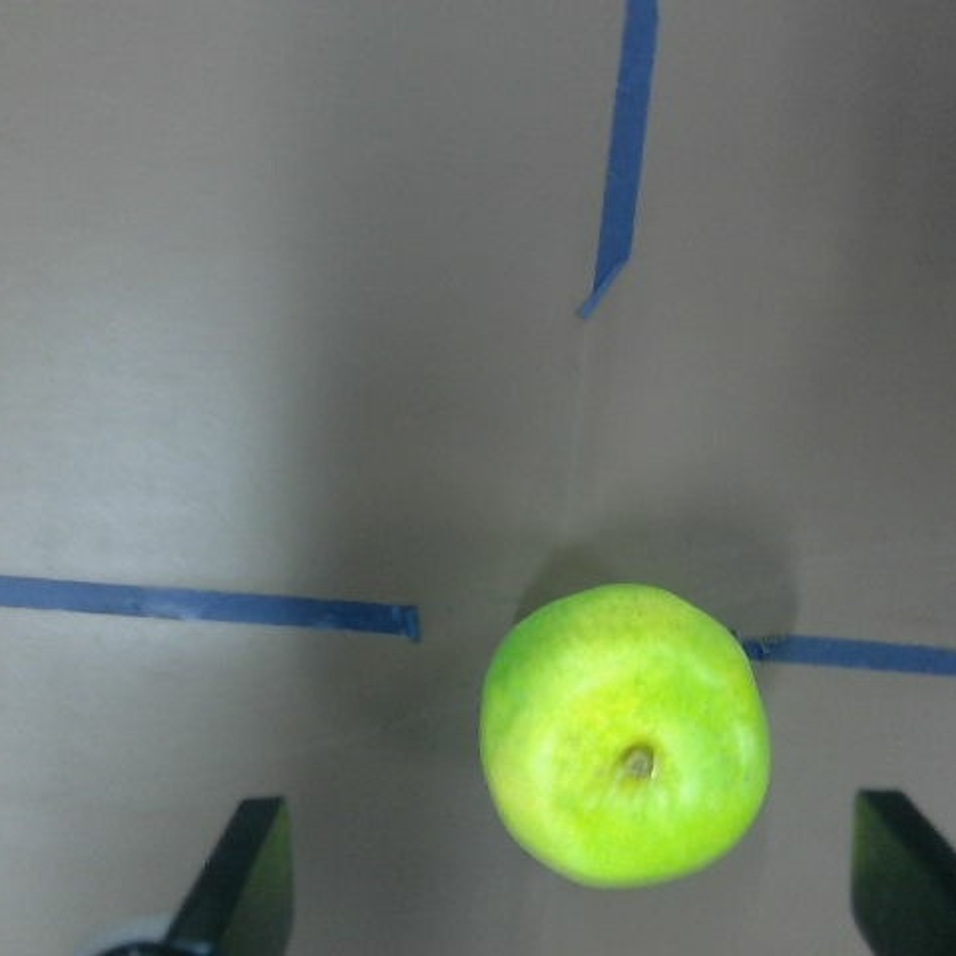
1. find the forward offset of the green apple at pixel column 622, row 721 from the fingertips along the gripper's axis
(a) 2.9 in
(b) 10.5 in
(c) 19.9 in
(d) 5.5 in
a
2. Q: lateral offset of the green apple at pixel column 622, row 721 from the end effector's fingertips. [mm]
right 20 mm
